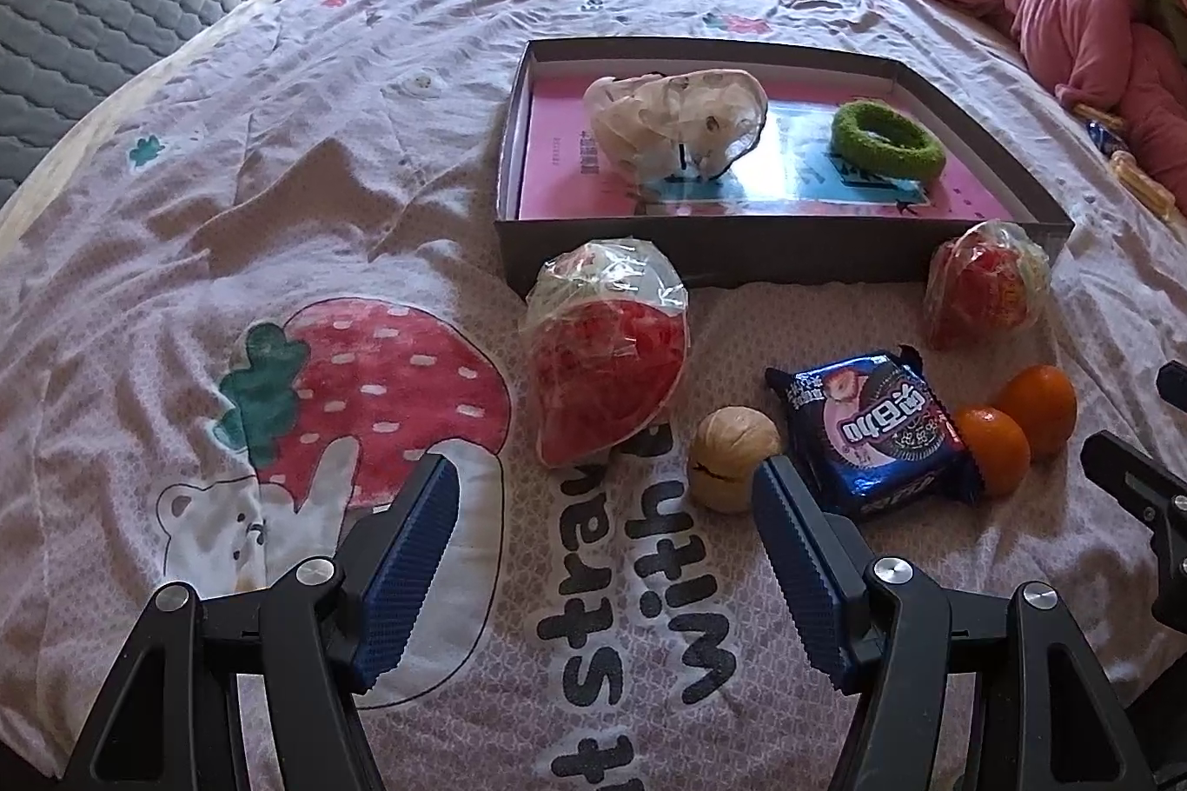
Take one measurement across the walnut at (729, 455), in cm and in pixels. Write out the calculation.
Real size ~ 3.3 cm
Endpoints: (702, 507), (754, 409)
Apparent size = sqrt((754 - 702)**2 + (507 - 409)**2) = 111 px
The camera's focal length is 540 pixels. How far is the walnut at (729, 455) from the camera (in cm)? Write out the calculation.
Distance = focal length * real size / apparent size = 540 * 3.3 / 111 = 16.1 cm
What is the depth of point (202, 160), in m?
0.278
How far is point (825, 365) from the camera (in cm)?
17.7
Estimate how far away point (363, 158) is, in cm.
27.0
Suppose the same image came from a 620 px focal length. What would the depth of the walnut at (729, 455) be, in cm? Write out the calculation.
Distance = focal length * real size / apparent size = 620 * 3.3 / 111 = 18.4 cm
